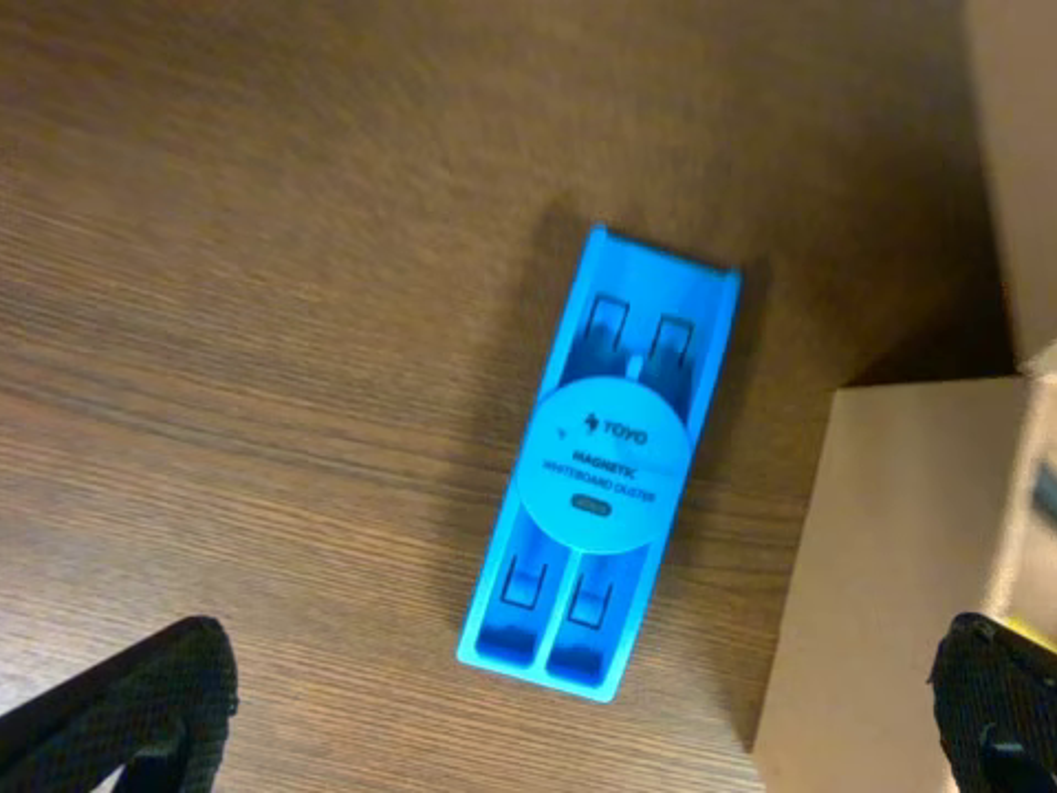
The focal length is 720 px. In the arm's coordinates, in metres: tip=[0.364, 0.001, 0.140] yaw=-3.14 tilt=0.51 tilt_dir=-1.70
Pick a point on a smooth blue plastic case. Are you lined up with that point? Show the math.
Smooth blue plastic case: at (562, 591)
Spot straight below the gripper: (558, 527)
Gap right in the picture ≈ 0.002 m
Gap up in the picture ≈ -0.023 m
Picture right, in the arm's axes = (cos(yaw), sin(yaw)) = (cos(-3.14), sin(-3.14)) = (-1.000, -0.002)
Picture up, in the arm's axes = (-sin(yaw), cos(yaw)) = (0.002, -1.000)
Move = gap right · picture right + gap up · picture up = 0.002 · (-1.000, -0.002) + (-0.023) · (0.002, -1.000) = (-0.002, 0.023) m
Target = tip + move = (0.364, 0.001) + (-0.002, 0.023) = (0.362, 0.024) m
Distance to move = √((-0.002)² + 0.023²) = 0.023 m
Lined up (within 0.02 m)? 0.023 ≥ 0.02, so no
